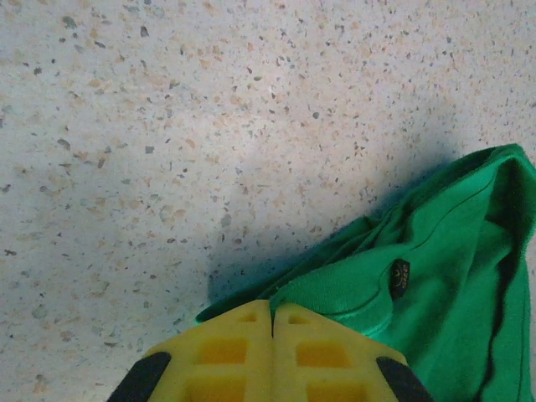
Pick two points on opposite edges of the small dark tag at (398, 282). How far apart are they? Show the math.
Actual span: about 1.6 cm
Edges: (398, 298), (400, 259)
Span in pixels = sqrt((400 - 398)^2 + (298 - 259)^2) = 39 px
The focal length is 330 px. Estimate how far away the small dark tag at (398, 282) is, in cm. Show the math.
Depth = focal length * actual span / span in pixels = 330 * 1.6 / 39 = 13.5 cm
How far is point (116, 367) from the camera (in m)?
0.11
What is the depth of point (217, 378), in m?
0.06
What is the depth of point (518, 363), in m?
0.17
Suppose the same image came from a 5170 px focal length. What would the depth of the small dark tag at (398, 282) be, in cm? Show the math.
Depth = focal length * actual span / span in pixels = 5170 * 1.6 / 39 = 212.1 cm
